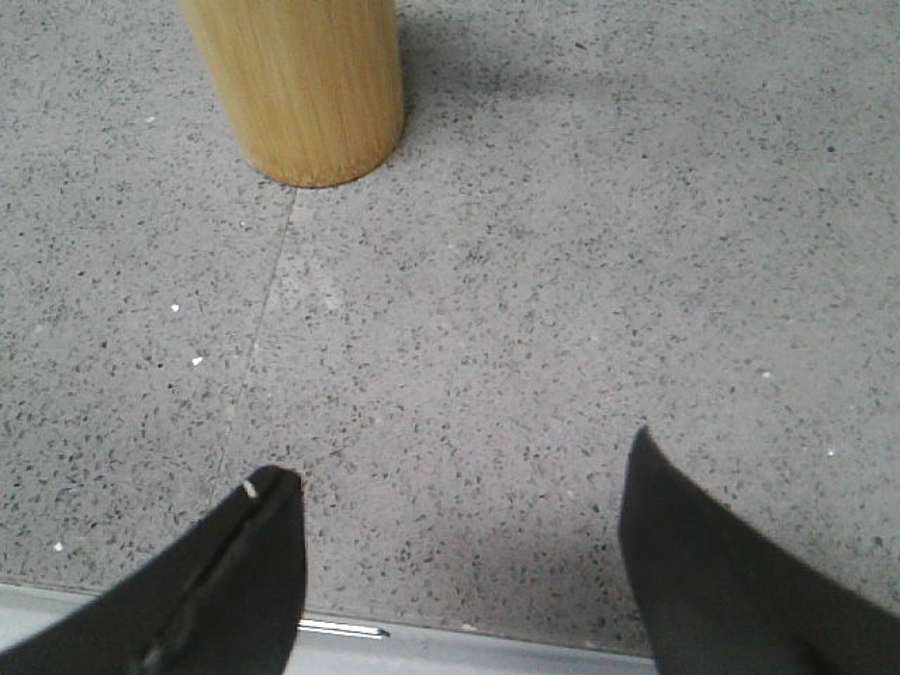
(1) What direction, left or right, puts the gripper in line with the cylinder?
A. left
B. right
Solution: A
(2) Report the depth value at the cylinder.
A. 50.5 centimetres
B. 98.2 centimetres
C. 13.4 centimetres
D. 26.0 centimetres
Solution: D
